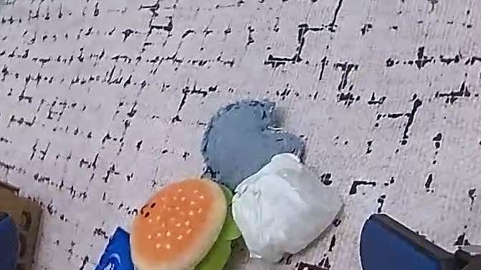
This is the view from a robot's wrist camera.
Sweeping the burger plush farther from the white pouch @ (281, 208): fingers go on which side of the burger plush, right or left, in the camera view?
right

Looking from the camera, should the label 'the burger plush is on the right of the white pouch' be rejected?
yes

